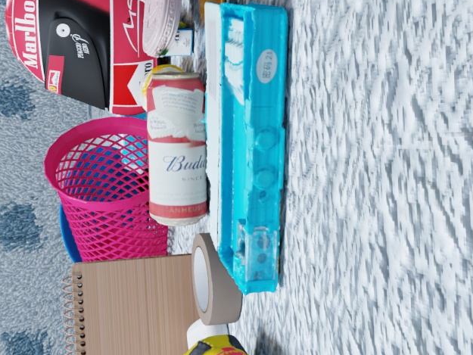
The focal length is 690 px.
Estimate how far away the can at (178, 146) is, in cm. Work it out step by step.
Edge pixels: (172, 65), (178, 226)
Real span ≈ 18.2 cm
Span in pixels = √((178 − 172)² + (226 − 65)²) = 161 px
Distance = focal length × real span ÷ span in pixels = 690 × 18.2 ÷ 161 = 78.0 cm
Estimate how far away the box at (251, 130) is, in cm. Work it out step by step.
Edge pixels: (246, 4), (246, 294)
Real span ≈ 25.5 cm
Span in pixels = 294 − 4 = 290 px
Distance = focal length × real span ÷ span in pixels = 690 × 25.5 ÷ 290 = 60.7 cm
